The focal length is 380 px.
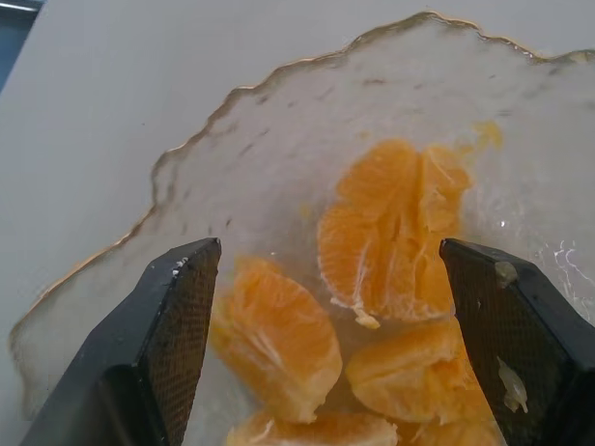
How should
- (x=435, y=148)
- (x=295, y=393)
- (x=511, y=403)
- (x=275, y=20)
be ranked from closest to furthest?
(x=511, y=403), (x=295, y=393), (x=435, y=148), (x=275, y=20)

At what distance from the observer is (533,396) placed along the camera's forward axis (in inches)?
2.55

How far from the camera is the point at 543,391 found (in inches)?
2.46

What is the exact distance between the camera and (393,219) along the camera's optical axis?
5.30 inches

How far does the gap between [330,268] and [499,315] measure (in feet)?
0.23

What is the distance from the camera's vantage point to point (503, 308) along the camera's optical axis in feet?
0.24

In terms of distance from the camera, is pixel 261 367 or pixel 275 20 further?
pixel 275 20

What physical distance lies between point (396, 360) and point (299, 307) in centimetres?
3.4

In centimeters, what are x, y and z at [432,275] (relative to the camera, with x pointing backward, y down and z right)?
(-12.7, 1.7, 4.4)

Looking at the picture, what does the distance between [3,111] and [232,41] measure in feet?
0.46

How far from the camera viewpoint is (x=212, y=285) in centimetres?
9.8

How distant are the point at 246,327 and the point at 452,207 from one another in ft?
0.27

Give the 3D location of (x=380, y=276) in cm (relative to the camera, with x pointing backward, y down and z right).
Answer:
(-13.1, 1.8, 2.8)

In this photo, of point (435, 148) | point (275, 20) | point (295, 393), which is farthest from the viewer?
point (275, 20)

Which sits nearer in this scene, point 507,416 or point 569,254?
point 507,416

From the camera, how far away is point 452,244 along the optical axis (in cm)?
9.8

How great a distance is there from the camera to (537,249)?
0.15m

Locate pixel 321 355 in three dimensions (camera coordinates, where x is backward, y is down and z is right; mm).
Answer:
(-116, 40, 7)

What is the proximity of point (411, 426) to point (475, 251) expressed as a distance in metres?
0.07

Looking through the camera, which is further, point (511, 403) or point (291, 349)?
point (291, 349)

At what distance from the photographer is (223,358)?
0.418ft

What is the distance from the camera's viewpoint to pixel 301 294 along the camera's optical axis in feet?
0.41
